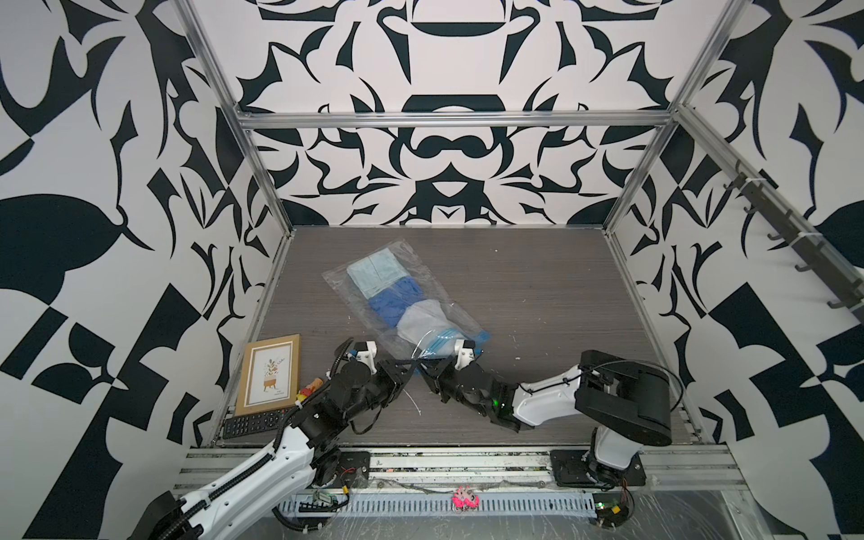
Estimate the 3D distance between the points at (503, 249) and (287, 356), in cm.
75.3
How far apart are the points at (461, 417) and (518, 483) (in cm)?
18.0
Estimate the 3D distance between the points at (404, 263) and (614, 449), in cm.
73.2
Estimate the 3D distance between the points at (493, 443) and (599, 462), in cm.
23.5
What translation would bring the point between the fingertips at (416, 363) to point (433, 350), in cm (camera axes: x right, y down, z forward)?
4.0, -3.0, 0.9
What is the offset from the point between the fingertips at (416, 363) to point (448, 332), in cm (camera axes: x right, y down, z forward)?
7.7, -7.5, -0.1
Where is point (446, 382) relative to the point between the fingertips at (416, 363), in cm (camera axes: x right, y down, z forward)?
6.9, 1.5, -8.4
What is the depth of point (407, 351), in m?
0.83
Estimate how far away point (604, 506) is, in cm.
72.9
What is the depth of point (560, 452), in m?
0.77
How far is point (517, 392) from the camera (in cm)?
65.5
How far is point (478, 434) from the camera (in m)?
0.80
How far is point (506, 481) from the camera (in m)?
0.74
